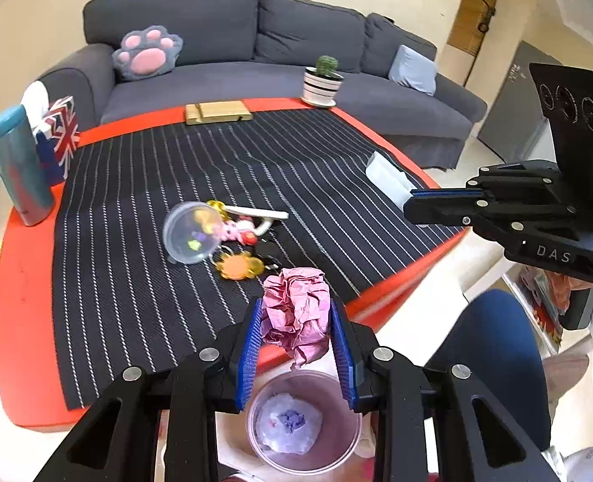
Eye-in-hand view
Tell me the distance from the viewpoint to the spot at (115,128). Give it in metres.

0.386 m.

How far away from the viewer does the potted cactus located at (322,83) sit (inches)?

20.8 in, roughly.

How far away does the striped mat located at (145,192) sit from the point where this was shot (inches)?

It's about 11.1 in away.

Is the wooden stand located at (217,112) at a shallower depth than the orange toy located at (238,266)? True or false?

false

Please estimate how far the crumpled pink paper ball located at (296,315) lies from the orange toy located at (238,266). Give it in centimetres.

I'd say 14.8 cm.

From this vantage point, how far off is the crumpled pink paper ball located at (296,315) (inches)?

4.0 in or so.

